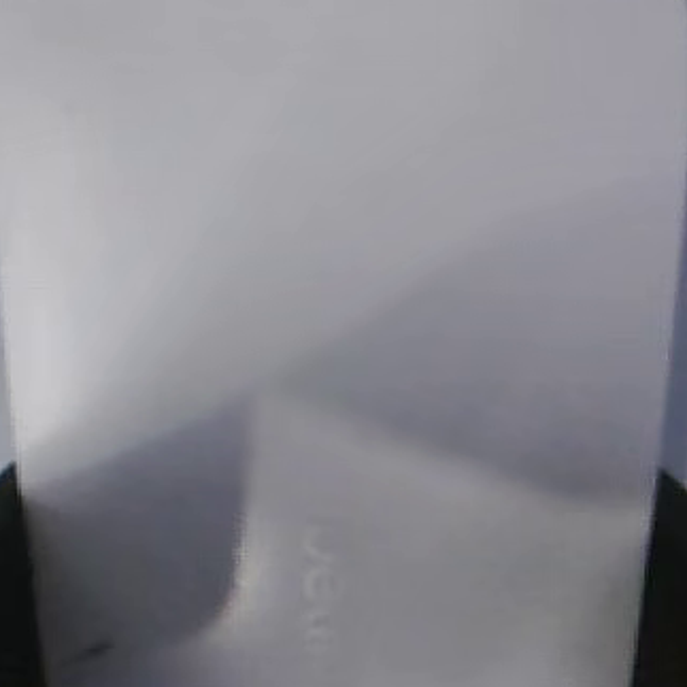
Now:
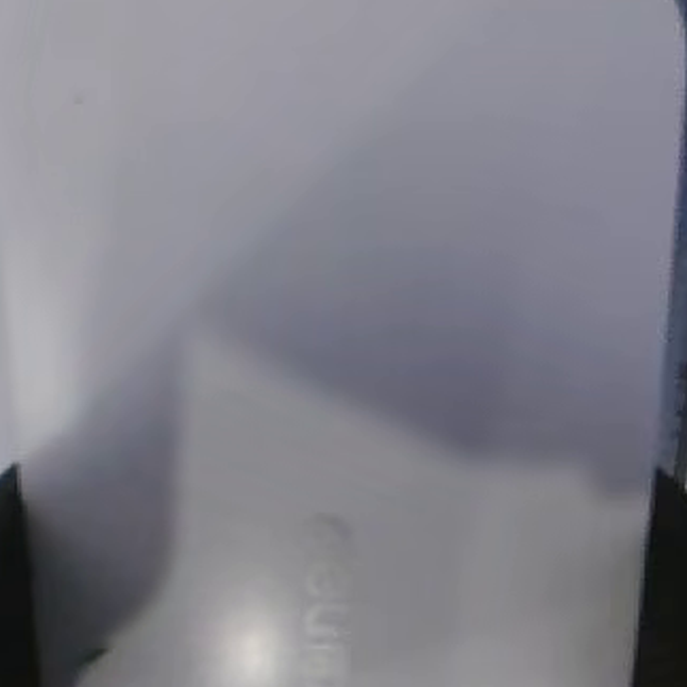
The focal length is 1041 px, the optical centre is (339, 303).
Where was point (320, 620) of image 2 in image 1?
moved
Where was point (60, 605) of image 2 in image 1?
on the gripper
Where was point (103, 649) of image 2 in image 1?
moved
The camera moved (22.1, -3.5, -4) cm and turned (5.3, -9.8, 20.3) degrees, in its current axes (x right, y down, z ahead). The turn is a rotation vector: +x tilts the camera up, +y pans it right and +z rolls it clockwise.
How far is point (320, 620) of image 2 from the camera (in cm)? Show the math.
In image 1: it moved, so can't triangulate
Depth by eye ≈ 10.3 cm
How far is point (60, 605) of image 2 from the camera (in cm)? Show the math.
In image 1: it moves with the camera, so can't triangulate
Depth by eye ≈ 10.5 cm
